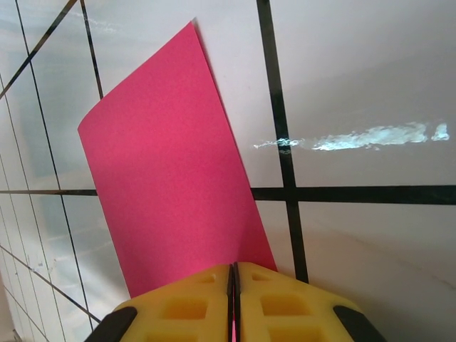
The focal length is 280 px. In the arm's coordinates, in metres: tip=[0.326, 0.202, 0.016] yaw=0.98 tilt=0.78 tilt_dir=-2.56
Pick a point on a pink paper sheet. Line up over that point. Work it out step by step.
Pink paper sheet: pixel (179, 208)
Where the gripper would land: (242, 272)
Offset right in the image ≈ -0.030 m
Offset up in the image ≈ 0.017 m
Image right, in the arm's axes = (cos(yaw), sin(yaw)) = (cos(0.98), sin(0.98)) = (0.557, 0.830)
Image up, in the arm's axes = (-sin(yaw), cos(yaw)) = (-0.830, 0.557)
Move = offset right × image right + offset up × image up = -0.030 × (0.557, 0.830) + 0.017 × (-0.830, 0.557) = (-0.031, -0.015) m
Goal = tip + move = (0.326, 0.202) + (-0.031, -0.015) = (0.295, 0.187) m
Length of the move = √((-0.031)² + (-0.015)²) = 0.034 m
Lined up before the move (within 0.02 m)? 0.034 ≥ 0.02, so no
